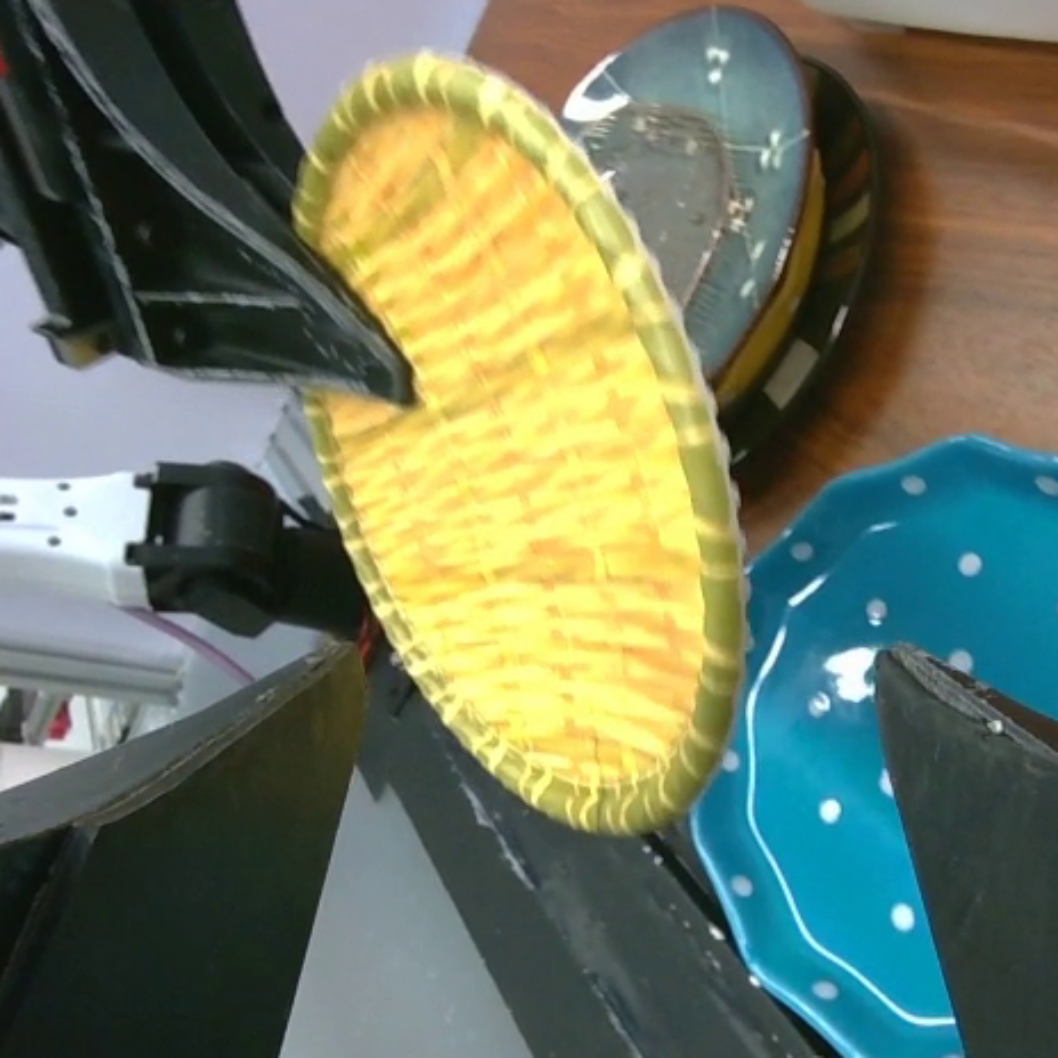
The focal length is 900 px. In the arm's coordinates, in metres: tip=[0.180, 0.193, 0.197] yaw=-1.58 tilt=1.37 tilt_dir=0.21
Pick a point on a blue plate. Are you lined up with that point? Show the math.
Blue plate: pixel (1047, 573)
Where the gripper would land if it went straight down: (695, 681)
Offset right in the picture ≈ 0.008 m
Offset up in the picture ≈ 0.060 m
Picture right, in the arm's axes = (cos(yaw), sin(yaw)) = (cos(-1.58), sin(-1.58)) = (-0.009, -1.000)
Picture up, in the arm's axes = (-sin(yaw), cos(yaw)) = (1.000, -0.009)
Move = offset right × picture right + offset up × picture up = 0.008 × (-0.009, -1.000) + 0.060 × (1.000, -0.009) = (0.060, -0.009) m
Goal = tip + move = (0.180, 0.193) + (0.060, -0.009) = (0.240, 0.184) m
Length of the move = √(0.060² + (-0.009)²) = 0.061 m
Lined up (within 0.02 m)? 0.061 ≥ 0.02, so no
